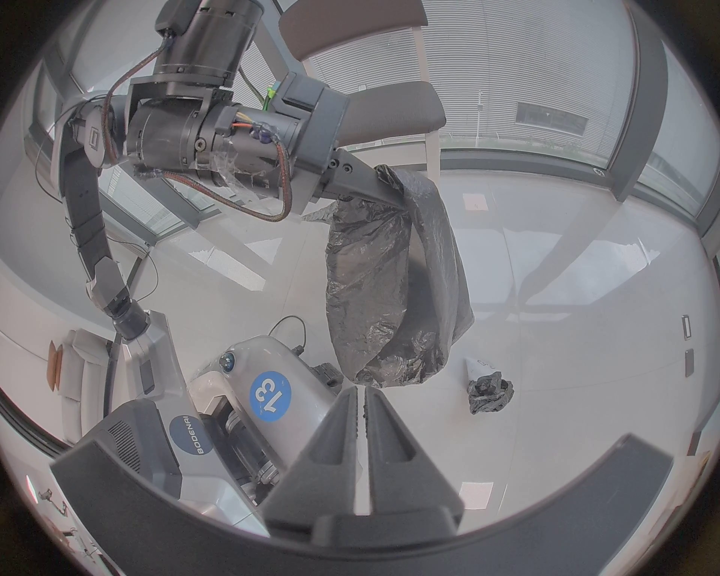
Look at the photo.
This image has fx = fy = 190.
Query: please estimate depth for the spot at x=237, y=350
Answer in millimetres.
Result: Estimated at 391 mm.
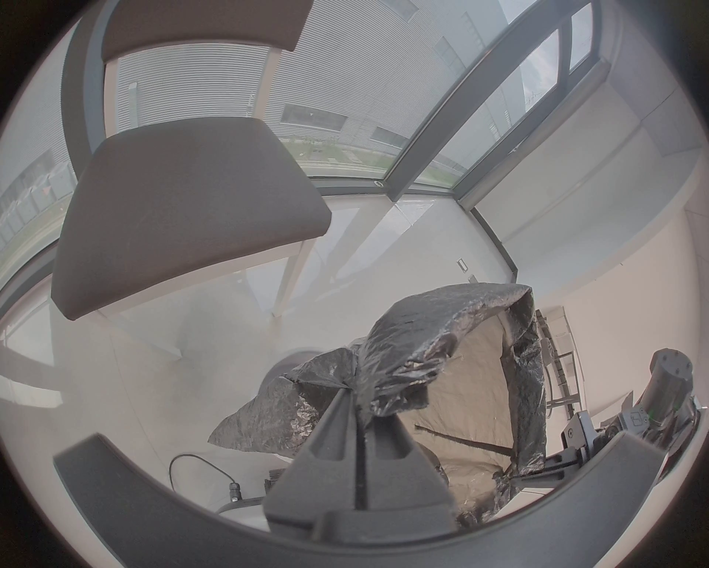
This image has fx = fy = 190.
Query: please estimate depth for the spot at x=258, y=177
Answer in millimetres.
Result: Estimated at 242 mm.
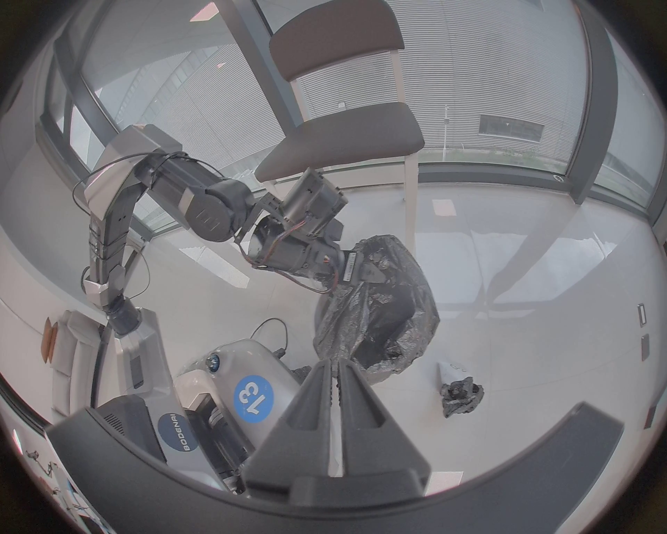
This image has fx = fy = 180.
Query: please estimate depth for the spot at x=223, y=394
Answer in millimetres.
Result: Estimated at 307 mm.
